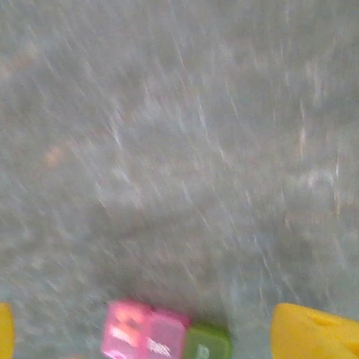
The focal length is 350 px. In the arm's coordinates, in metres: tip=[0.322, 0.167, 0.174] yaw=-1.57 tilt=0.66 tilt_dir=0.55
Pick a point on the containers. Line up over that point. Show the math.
Containers: at (165, 345)
Spot straight below the gripper: (227, 260)
Offset right in the picture ≈ -0.040 m
Offset up in the picture ≈ -0.056 m
Picture right, in the arm's axes = (cos(yaw), sin(yaw)) = (cos(-1.57), sin(-1.57)) = (0.001, -1.000)
Picture up, in the arm's axes = (-sin(yaw), cos(yaw)) = (1.000, 0.001)
Move = offset right * picture right + offset up * picture up = -0.040 * (0.001, -1.000) + (-0.056) * (1.000, 0.001) = (-0.056, 0.040) m
Goal = tip + move = (0.322, 0.167) + (-0.056, 0.040) = (0.266, 0.207) m
Length of the move = sqrt((-0.056)^2 + 0.040^2) = 0.069 m
Lined up to begin with (within 0.02 m)? 0.069 >= 0.02, so no
